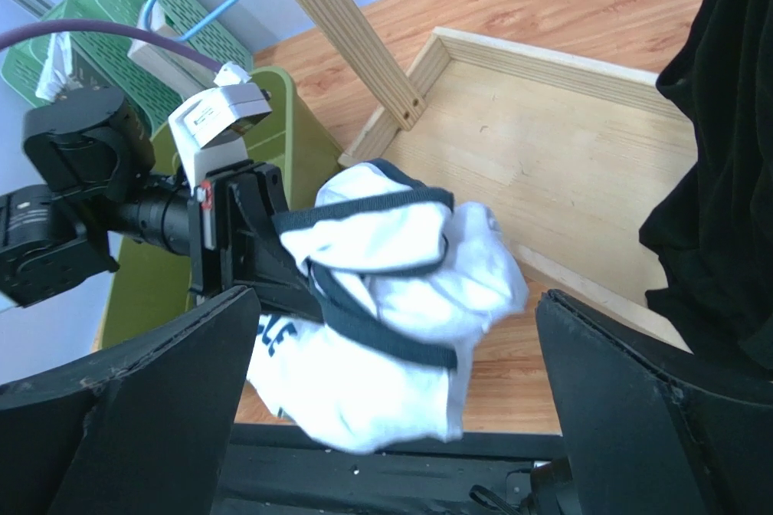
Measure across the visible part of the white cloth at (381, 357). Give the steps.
Real size ≈ 16.3 cm
Endpoints: (358, 453), (419, 202)
Apparent size = √((419 - 358)² + (453 - 202)²) = 258 px
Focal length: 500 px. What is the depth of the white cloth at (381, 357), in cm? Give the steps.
Depth = focal length · real size / apparent size = 500 · 16.3 / 258 = 31.6 cm
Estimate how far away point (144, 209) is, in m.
0.354
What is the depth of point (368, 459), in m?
0.531
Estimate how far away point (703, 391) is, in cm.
6.9
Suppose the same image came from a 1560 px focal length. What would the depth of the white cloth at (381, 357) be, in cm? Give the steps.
Depth = focal length · real size / apparent size = 1560 · 16.3 / 258 = 98.6 cm
